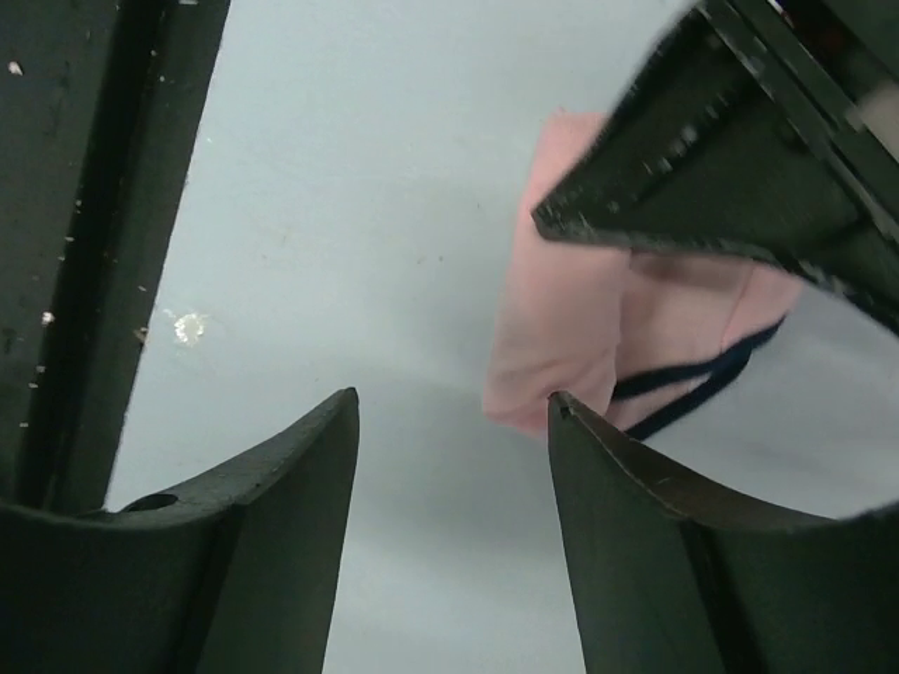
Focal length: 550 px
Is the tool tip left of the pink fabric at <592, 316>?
Yes.
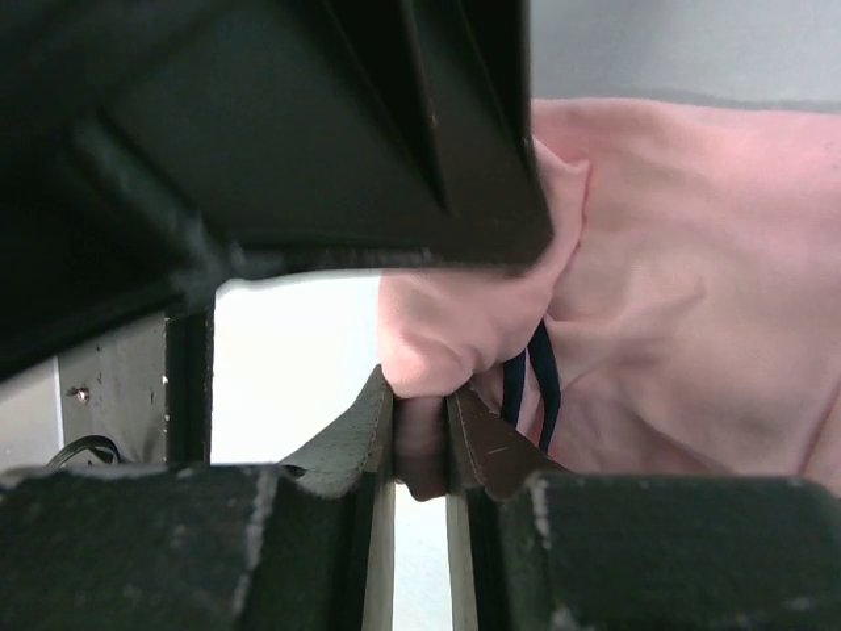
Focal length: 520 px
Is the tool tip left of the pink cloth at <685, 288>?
Yes.
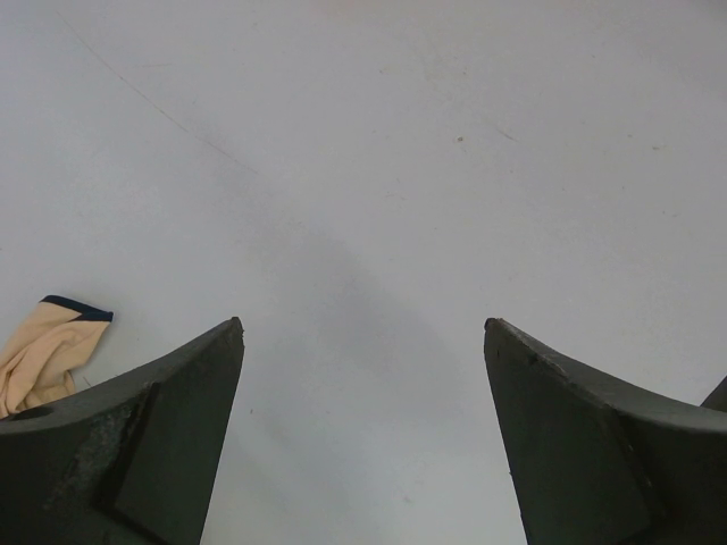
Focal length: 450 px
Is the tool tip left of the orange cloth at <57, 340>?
No.
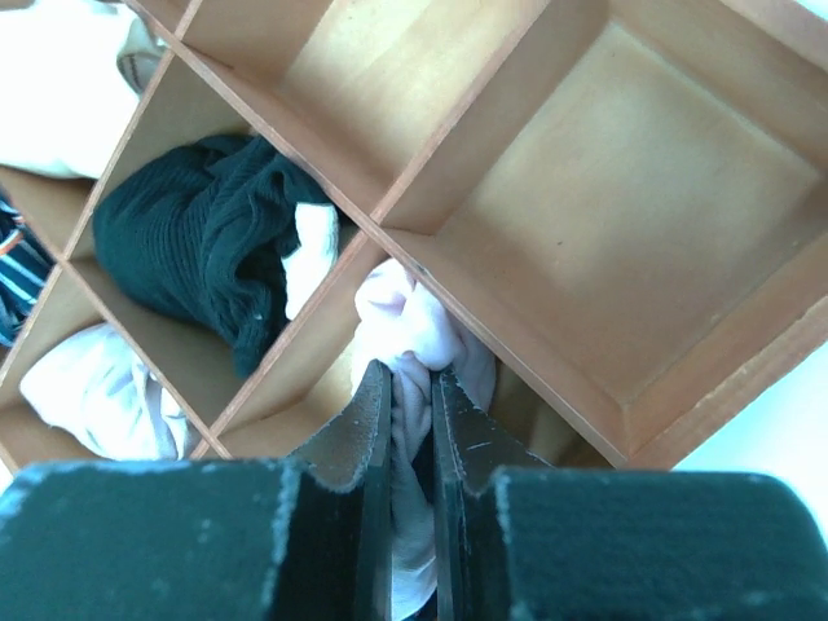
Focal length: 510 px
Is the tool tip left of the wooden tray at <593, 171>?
Yes.
